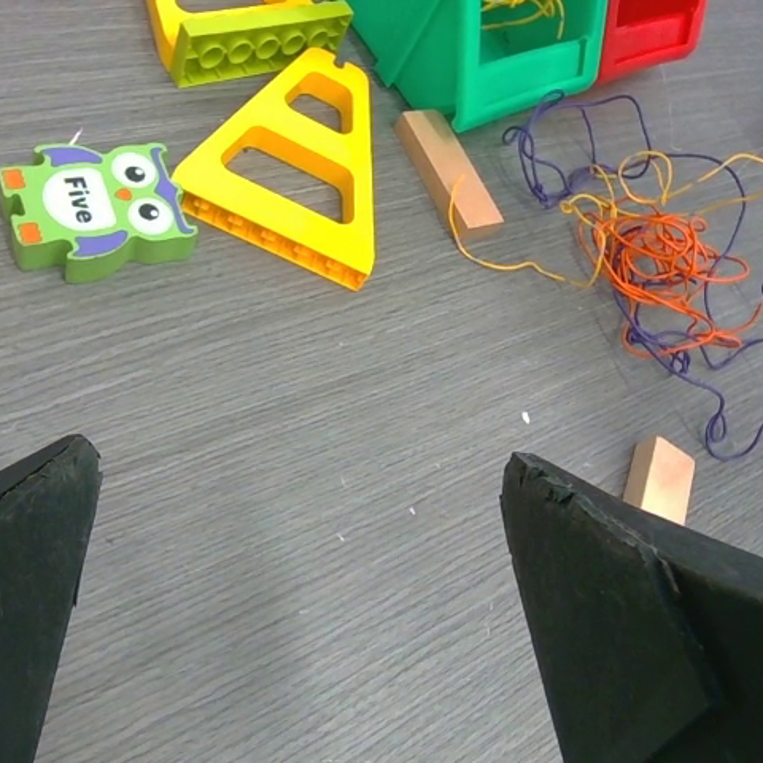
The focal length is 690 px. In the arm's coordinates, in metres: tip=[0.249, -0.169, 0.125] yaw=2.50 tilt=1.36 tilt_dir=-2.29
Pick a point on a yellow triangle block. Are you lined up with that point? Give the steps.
Yellow triangle block: at (320, 242)
Spot straight below the gripper: (198, 573)
Gap right in the image: about 0.039 m
Gap up in the image: about 0.143 m
Image right, in the arm's axes = (cos(yaw), sin(yaw)) = (cos(2.50), sin(2.50)) = (-0.801, 0.598)
Image up, in the arm's axes = (-sin(yaw), cos(yaw)) = (-0.598, -0.801)
Move = gap right * image right + gap up * image up = 0.039 * (-0.801, 0.598) + 0.143 * (-0.598, -0.801) = (-0.117, -0.091) m
Goal = tip + move = (0.249, -0.169) + (-0.117, -0.091) = (0.132, -0.260) m
Length of the move = sqrt((-0.117)^2 + (-0.091)^2) = 0.148 m
Lined up (within 0.02 m)? 0.148 >= 0.02, so no
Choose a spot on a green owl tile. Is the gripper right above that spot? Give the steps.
Green owl tile: at (91, 202)
Spot straight below the gripper: (198, 573)
Gap right in the image: about -0.057 m
Gap up in the image: about 0.135 m
Image right, in the arm's axes = (cos(yaw), sin(yaw)) = (cos(2.50), sin(2.50)) = (-0.801, 0.598)
Image up, in the arm's axes = (-sin(yaw), cos(yaw)) = (-0.598, -0.801)
Move = gap right * image right + gap up * image up = -0.057 * (-0.801, 0.598) + 0.135 * (-0.598, -0.801) = (-0.035, -0.142) m
Goal = tip + move = (0.249, -0.169) + (-0.035, -0.142) = (0.214, -0.311) m
Length of the move = sqrt((-0.035)^2 + (-0.142)^2) = 0.146 m
Lined up (within 0.02 m)? 0.146 >= 0.02, so no
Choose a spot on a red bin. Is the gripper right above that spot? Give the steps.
Red bin: at (652, 32)
Spot straight below the gripper: (198, 573)
Gap right in the image: about 0.249 m
Gap up in the image: about 0.338 m
Image right, in the arm's axes = (cos(yaw), sin(yaw)) = (cos(2.50), sin(2.50)) = (-0.801, 0.598)
Image up, in the arm's axes = (-sin(yaw), cos(yaw)) = (-0.598, -0.801)
Move = gap right * image right + gap up * image up = 0.249 * (-0.801, 0.598) + 0.338 * (-0.598, -0.801) = (-0.402, -0.122) m
Goal = tip + move = (0.249, -0.169) + (-0.402, -0.122) = (-0.153, -0.291) m
Length of the move = sqrt((-0.402)^2 + (-0.122)^2) = 0.420 m
Lined up (within 0.02 m)? 0.420 >= 0.02, so no
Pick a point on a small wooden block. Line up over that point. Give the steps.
Small wooden block: at (428, 139)
Spot straight below the gripper: (198, 573)
Gap right in the image: about 0.098 m
Gap up in the image: about 0.226 m
Image right, in the arm's axes = (cos(yaw), sin(yaw)) = (cos(2.50), sin(2.50)) = (-0.801, 0.598)
Image up, in the arm's axes = (-sin(yaw), cos(yaw)) = (-0.598, -0.801)
Move = gap right * image right + gap up * image up = 0.098 * (-0.801, 0.598) + 0.226 * (-0.598, -0.801) = (-0.214, -0.122) m
Goal = tip + move = (0.249, -0.169) + (-0.214, -0.122) = (0.035, -0.291) m
Length of the move = sqrt((-0.214)^2 + (-0.122)^2) = 0.246 m
Lined up already (within 0.02 m)? 0.246 >= 0.02, so no
